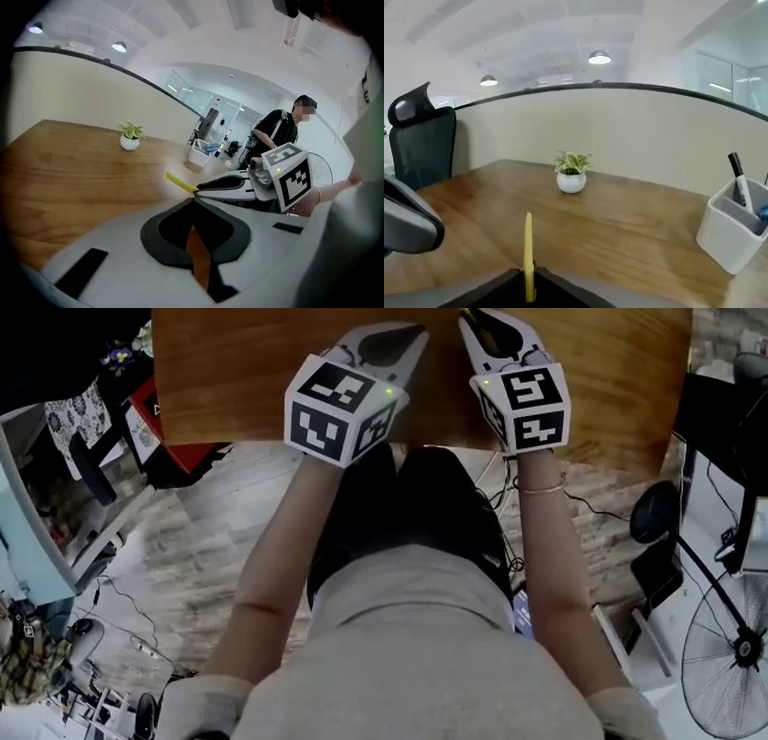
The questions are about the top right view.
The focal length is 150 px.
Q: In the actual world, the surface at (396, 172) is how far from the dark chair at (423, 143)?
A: ~285mm.
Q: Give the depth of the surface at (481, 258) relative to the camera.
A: ~133mm.
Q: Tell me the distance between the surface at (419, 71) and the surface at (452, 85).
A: ~1157mm.
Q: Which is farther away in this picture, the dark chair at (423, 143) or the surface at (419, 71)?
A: The surface at (419, 71).
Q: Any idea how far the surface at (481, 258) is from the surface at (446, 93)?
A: ~5807mm.
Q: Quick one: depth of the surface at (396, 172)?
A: ~480mm.
